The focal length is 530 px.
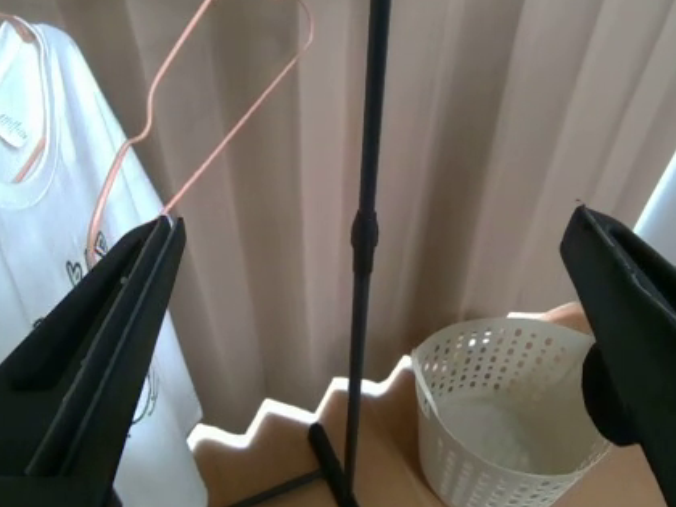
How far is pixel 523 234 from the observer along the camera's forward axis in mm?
1313

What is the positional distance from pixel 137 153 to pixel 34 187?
0.260 meters

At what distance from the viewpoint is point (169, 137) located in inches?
30.06

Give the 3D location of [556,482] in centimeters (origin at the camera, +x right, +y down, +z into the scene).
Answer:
(40.5, 42.3, 97.9)

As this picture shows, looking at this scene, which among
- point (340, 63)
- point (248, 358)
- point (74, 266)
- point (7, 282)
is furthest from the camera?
point (248, 358)

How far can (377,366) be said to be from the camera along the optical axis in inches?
56.13

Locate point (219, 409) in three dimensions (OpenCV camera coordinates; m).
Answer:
(-0.273, 0.363, 1.231)

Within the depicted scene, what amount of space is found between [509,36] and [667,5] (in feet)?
1.218

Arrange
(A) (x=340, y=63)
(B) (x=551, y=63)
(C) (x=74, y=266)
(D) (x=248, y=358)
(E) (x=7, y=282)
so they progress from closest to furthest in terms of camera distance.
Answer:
(E) (x=7, y=282)
(C) (x=74, y=266)
(A) (x=340, y=63)
(B) (x=551, y=63)
(D) (x=248, y=358)

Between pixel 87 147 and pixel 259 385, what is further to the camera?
pixel 259 385

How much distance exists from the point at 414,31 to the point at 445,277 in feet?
2.054

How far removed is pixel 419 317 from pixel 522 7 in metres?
0.755

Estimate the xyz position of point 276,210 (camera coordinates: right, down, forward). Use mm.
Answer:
(-109, -78, 948)

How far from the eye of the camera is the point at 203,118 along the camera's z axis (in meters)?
0.797

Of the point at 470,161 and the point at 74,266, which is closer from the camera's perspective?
the point at 74,266

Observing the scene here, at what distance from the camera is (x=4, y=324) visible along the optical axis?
0.424 meters

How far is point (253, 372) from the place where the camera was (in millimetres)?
1255

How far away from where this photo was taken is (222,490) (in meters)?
1.251

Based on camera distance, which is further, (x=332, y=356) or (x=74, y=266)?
(x=332, y=356)

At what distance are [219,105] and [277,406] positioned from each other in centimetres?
86.0

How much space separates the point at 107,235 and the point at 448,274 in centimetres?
86.0

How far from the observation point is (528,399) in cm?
134.1

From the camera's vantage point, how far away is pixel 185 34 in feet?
2.257
